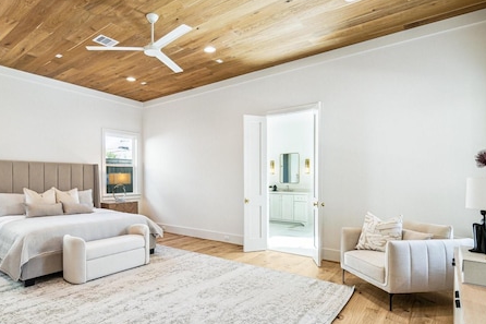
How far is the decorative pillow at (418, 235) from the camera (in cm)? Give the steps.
Endpoints: (402, 234), (432, 236)
Physical size ~ 32.1 cm
Size in the image = sqrt((432 - 402)**2 + (236 - 234)**2) = 30 px
Focal length ~ 290 px
Distance from the camera = focal length * physical size / size in the image = 290 * 32.1 / 30 = 310.3 cm
